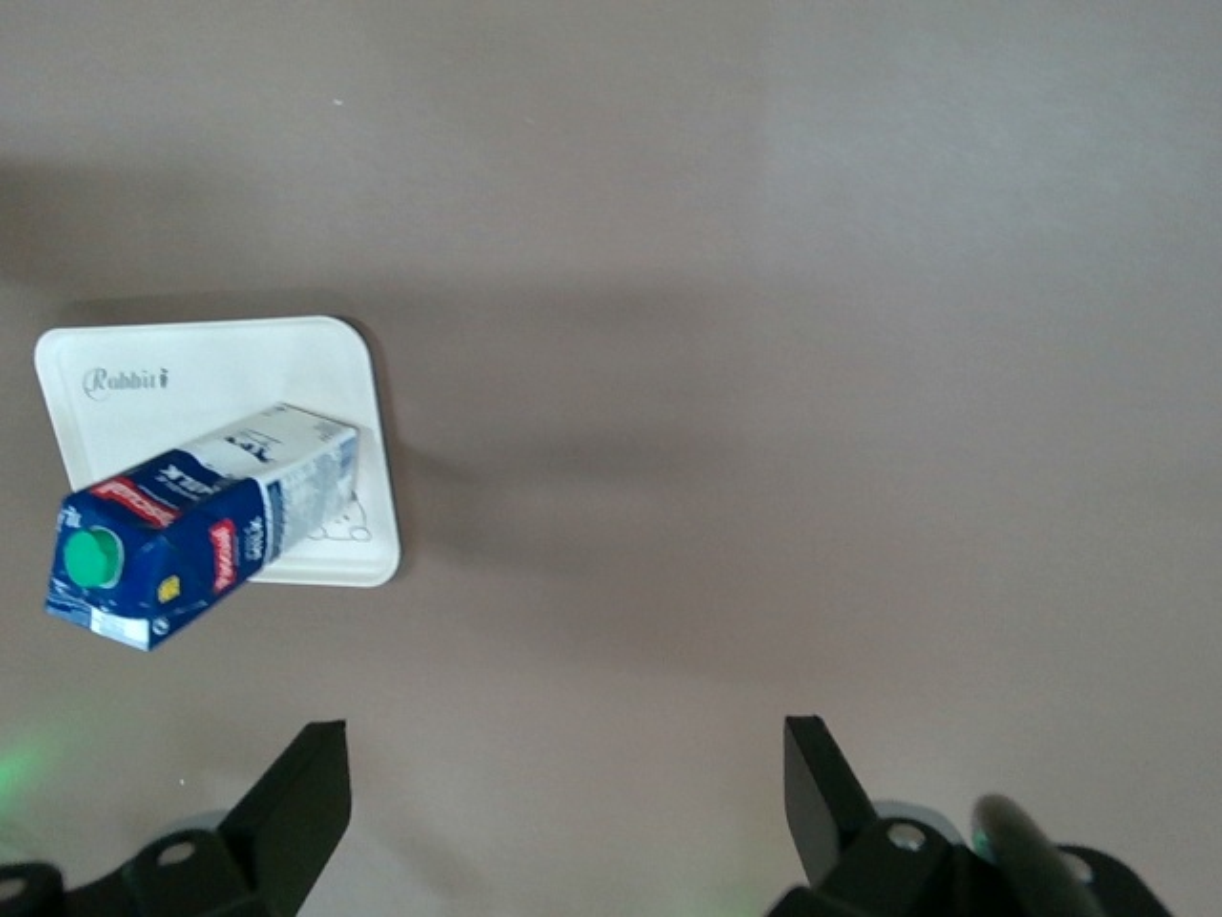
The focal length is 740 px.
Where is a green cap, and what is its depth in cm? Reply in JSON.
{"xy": [90, 553], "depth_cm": 39.2}
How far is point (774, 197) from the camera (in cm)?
46.1
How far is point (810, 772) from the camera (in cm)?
12.7
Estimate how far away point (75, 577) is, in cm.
39.6
